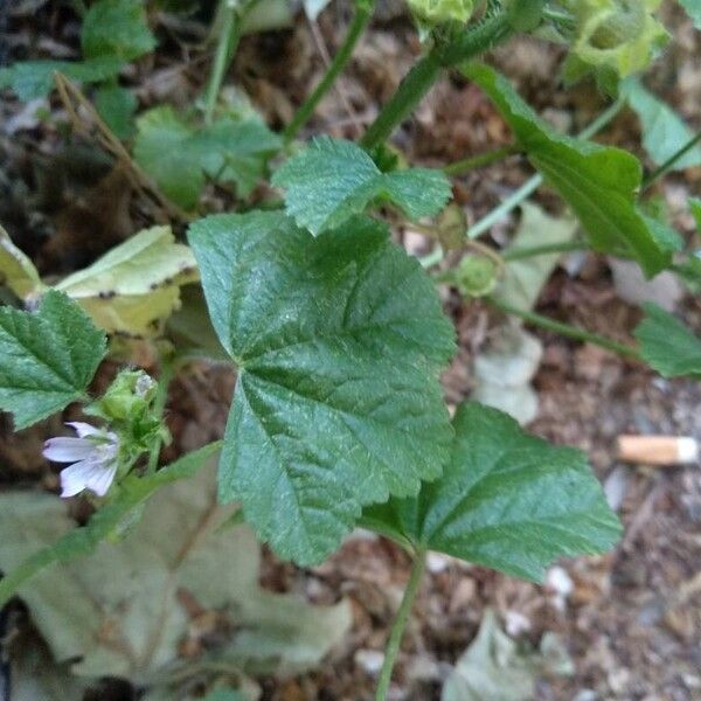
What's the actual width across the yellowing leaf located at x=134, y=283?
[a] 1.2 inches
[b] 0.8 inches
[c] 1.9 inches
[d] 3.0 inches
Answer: [a] 1.2 inches
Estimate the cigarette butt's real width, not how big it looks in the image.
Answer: 0.4 inches
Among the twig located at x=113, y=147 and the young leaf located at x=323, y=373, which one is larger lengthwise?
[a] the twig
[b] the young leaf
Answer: [b] the young leaf
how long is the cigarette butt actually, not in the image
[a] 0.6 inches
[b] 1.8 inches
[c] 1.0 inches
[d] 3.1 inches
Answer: [c] 1.0 inches
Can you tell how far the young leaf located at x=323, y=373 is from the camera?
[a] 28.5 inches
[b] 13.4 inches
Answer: [b] 13.4 inches
